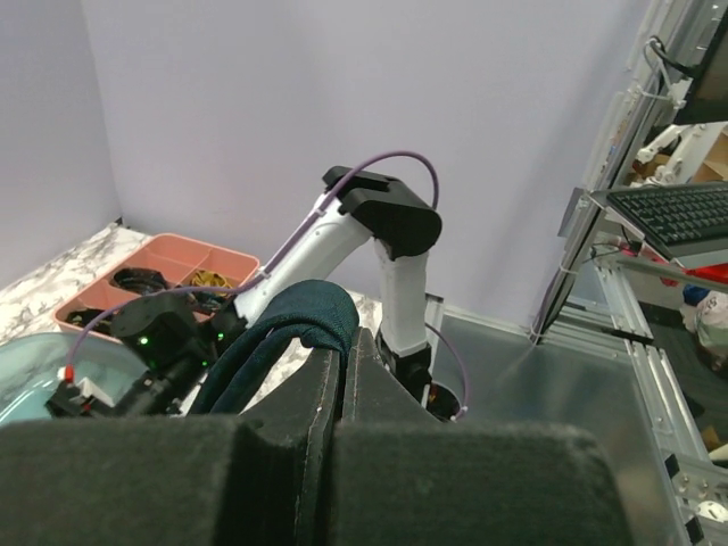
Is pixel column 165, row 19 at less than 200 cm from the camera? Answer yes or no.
Yes.
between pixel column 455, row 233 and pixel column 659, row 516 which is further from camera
Pixel column 455, row 233.
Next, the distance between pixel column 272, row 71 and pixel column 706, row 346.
242.2 cm.
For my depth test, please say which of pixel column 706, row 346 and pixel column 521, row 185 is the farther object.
Pixel column 706, row 346.
